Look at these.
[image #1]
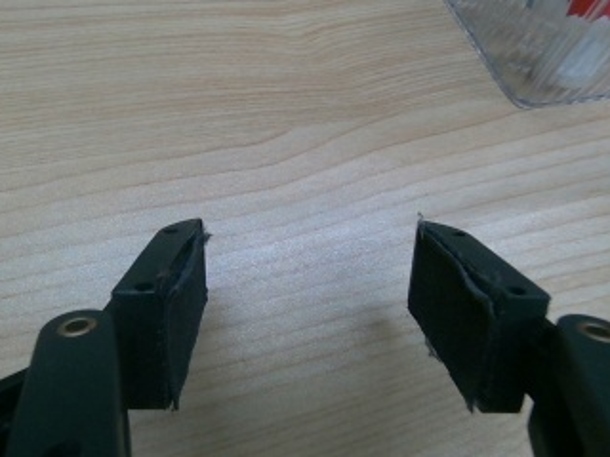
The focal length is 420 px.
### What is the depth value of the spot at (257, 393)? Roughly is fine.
103 millimeters

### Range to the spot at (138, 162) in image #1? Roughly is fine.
131 millimeters

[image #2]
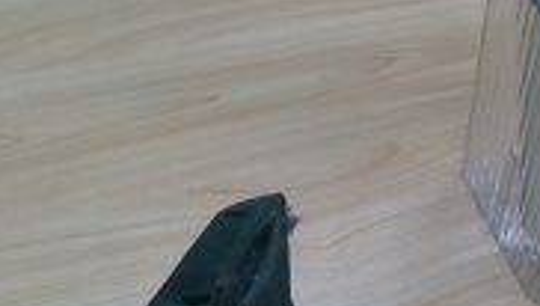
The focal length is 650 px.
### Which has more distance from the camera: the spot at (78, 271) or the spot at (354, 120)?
the spot at (354, 120)

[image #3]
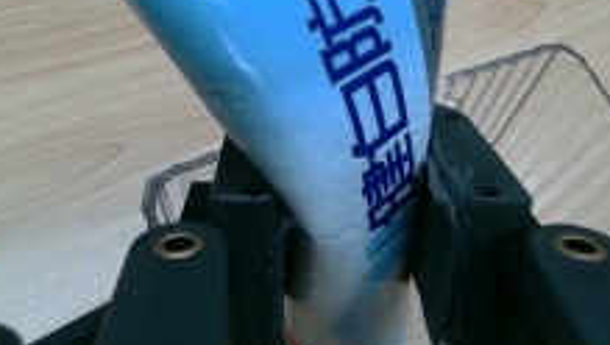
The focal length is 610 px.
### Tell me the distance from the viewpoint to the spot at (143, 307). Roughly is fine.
62 millimeters

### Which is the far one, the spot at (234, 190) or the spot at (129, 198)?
the spot at (129, 198)

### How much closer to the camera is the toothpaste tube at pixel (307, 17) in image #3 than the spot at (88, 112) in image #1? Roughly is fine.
72 millimeters

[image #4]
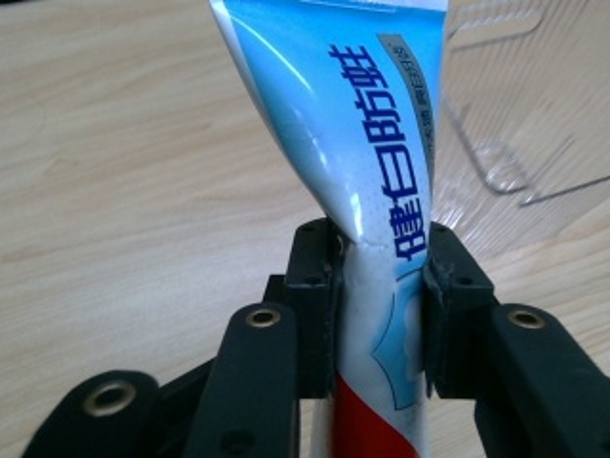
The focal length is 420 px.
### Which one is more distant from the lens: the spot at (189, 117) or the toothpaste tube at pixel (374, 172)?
the spot at (189, 117)

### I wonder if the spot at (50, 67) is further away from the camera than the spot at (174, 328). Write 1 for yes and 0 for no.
1

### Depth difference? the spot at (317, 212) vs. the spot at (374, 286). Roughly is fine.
188 millimeters

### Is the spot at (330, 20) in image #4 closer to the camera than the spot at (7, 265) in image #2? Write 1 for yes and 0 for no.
1

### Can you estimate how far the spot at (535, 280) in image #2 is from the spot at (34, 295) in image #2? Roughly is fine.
197 millimeters

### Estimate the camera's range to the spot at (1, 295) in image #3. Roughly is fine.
217 millimeters

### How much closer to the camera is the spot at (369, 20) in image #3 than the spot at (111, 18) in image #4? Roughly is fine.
281 millimeters

